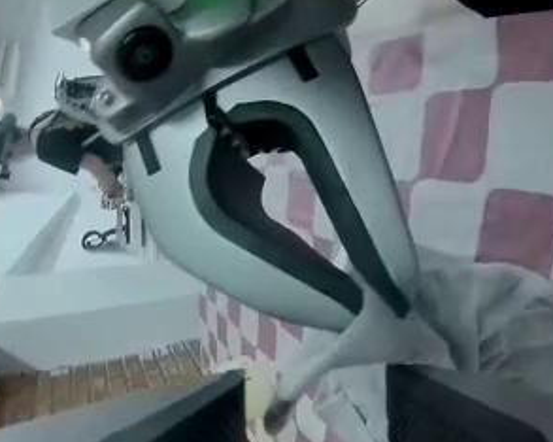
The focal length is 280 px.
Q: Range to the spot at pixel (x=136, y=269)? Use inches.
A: Its depth is about 48.3 in.
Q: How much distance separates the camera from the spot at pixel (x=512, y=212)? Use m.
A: About 0.187 m from the camera.
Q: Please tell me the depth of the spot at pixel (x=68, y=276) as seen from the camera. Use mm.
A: That's 1096 mm.
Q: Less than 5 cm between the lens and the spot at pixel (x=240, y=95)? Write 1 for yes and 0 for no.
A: 0
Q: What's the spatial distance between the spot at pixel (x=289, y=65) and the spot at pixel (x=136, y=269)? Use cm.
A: roughly 131.5 cm
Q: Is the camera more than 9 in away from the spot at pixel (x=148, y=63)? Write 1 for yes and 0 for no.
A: 0
